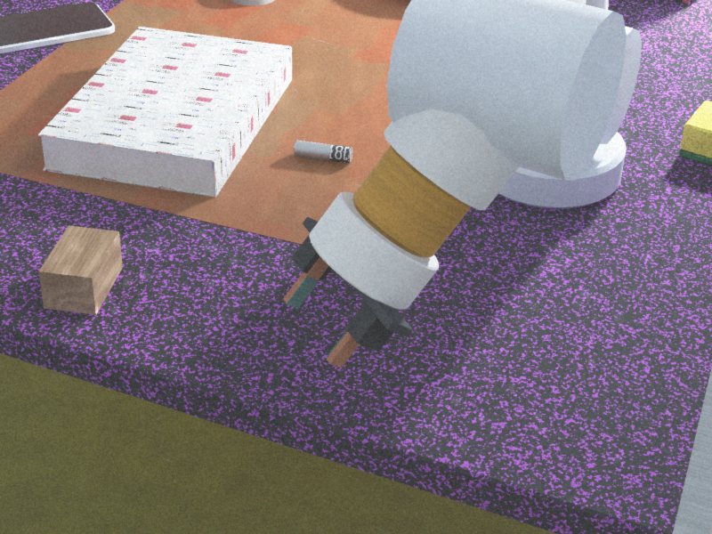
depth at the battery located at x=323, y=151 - 113 cm
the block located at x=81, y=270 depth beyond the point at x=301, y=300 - 12 cm
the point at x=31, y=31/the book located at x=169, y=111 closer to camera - the book located at x=169, y=111
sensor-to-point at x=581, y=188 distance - 107 cm
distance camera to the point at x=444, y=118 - 72 cm
